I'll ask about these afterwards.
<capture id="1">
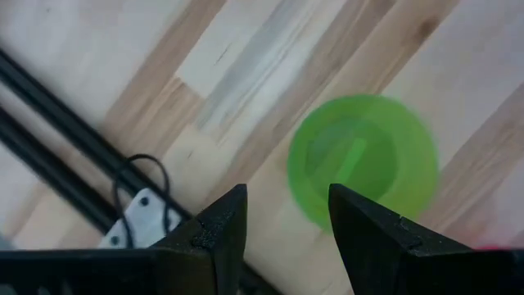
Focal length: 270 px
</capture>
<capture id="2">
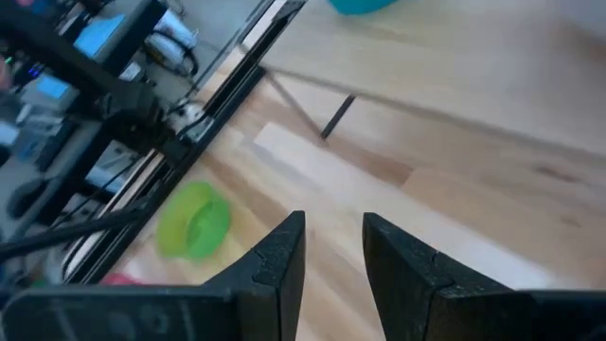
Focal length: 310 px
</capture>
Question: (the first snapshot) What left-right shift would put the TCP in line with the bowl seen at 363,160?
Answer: 89 millimetres right, approximately.

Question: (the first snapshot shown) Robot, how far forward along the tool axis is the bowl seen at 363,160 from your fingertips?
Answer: Estimated 152 millimetres.

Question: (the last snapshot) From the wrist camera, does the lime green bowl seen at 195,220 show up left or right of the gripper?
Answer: Left.

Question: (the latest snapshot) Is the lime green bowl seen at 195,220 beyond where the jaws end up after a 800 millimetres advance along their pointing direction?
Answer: No

